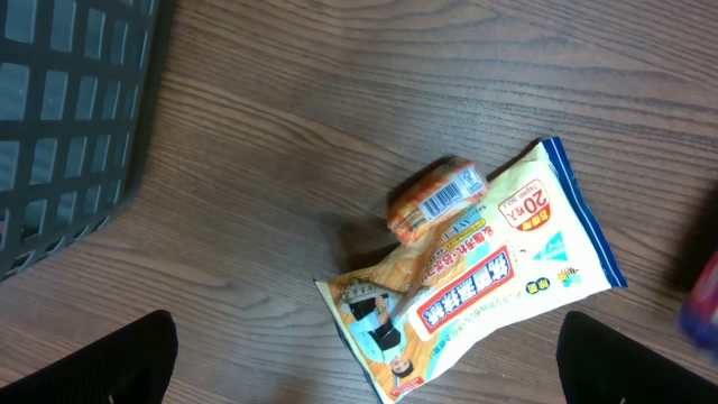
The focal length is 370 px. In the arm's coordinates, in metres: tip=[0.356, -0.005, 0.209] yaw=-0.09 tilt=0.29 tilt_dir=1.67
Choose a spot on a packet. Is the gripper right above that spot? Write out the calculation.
Packet: pixel (509, 258)
Where the gripper would land: (374, 197)
Gap right in the picture ≈ 0.106 m
Gap up in the picture ≈ -0.042 m
Picture right, in the arm's axes = (cos(yaw), sin(yaw)) = (cos(-0.09), sin(-0.09)) = (0.996, -0.090)
Picture up, in the arm's axes = (-sin(yaw), cos(yaw)) = (0.090, 0.996)
Move = gap right × picture right + gap up × picture up = 0.106 × (0.996, -0.090) + (-0.042) × (0.090, 0.996) = (0.102, -0.051) m
New position = tip + move = (0.356, -0.005) + (0.102, -0.051) = (0.458, -0.056) m
Distance to move = √(0.102² + (-0.051)²) = 0.114 m
Lined up (within 0.02 m)? 0.114 ≥ 0.02, so no
